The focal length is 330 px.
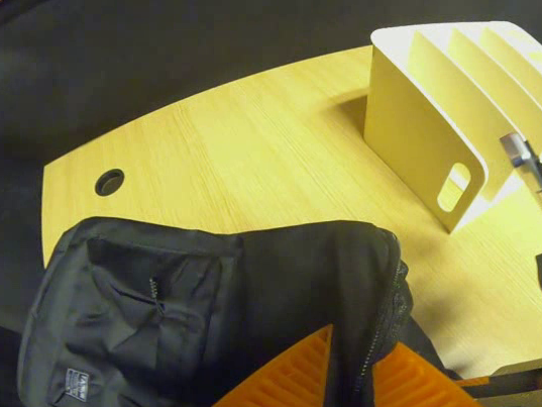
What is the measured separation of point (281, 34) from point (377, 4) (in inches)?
8.70

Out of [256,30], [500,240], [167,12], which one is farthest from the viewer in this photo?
[256,30]

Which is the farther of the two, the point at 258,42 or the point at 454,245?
the point at 258,42

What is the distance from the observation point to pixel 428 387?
8.3 cm

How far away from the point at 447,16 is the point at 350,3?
0.316 m

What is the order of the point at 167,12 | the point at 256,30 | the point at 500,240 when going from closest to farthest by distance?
the point at 500,240, the point at 167,12, the point at 256,30

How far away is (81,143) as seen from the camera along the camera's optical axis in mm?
549

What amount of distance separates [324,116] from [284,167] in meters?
0.141

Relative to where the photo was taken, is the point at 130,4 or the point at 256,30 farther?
the point at 256,30

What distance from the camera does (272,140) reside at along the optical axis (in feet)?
1.637

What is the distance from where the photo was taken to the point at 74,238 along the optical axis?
1.063 feet

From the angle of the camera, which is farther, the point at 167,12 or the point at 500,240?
the point at 167,12

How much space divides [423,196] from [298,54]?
0.421 m

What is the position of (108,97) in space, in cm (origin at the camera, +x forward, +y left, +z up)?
(49.6, 29.9, 20.8)

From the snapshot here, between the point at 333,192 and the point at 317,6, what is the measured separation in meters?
0.402

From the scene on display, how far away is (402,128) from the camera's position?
0.369 m

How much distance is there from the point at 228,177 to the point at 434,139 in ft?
0.930

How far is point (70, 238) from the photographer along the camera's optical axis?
0.323 meters

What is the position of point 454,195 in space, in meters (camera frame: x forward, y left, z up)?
(0.378, -0.242, 0.013)

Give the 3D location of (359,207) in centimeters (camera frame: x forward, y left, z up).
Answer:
(40.7, -11.5, -0.6)

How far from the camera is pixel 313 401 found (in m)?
0.084

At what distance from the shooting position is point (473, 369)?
0.852ft

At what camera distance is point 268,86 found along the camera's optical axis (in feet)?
1.934
